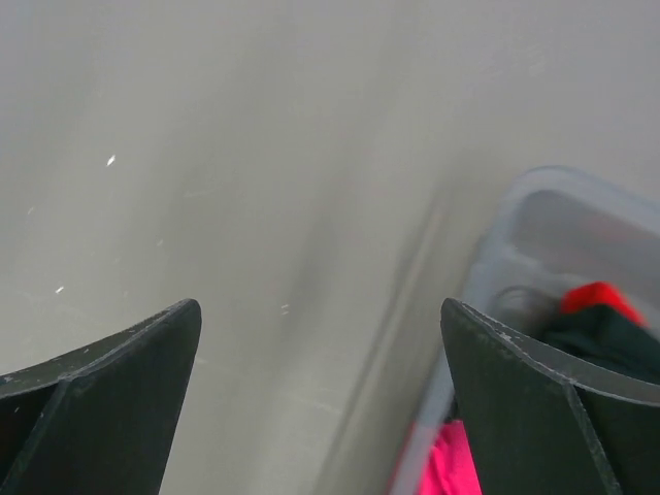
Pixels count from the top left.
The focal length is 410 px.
1. From where this photo was taken, how far away is the spot at <198, 25>?
13.5 inches, roughly.
2. Which object lies further away from the lens, the spot at <295, 368> or the pink shirt at <454, 458>?
The spot at <295, 368> is farther.
3. How far into the scene is the red scrap at <600, 297>, counting from the camera?
Roughly 11.6 inches.
4. distance camera the black cloth at <608, 345>
I'd say 10.8 inches.
5. Looking at this photo, what's the depth of the bin wall at <536, 206>?
The camera is 11.4 inches from the bin wall at <536, 206>.
6. distance from camera to the spot at <143, 95>?
The depth is 13.0 inches.
